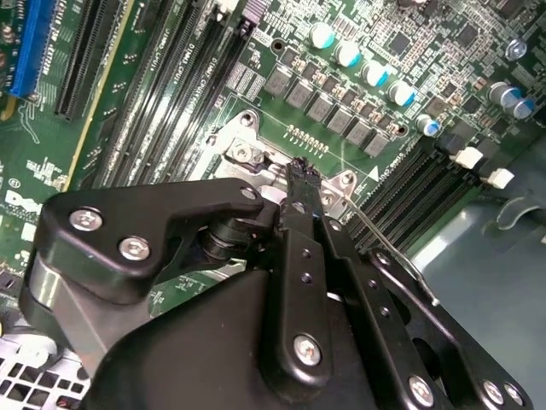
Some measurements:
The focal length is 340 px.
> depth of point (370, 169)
Maybe 162 millimetres.
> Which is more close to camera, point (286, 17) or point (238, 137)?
Point (286, 17) is nearer the lens.
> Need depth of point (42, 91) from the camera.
142 millimetres from the camera.
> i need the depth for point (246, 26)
That's 117 millimetres.
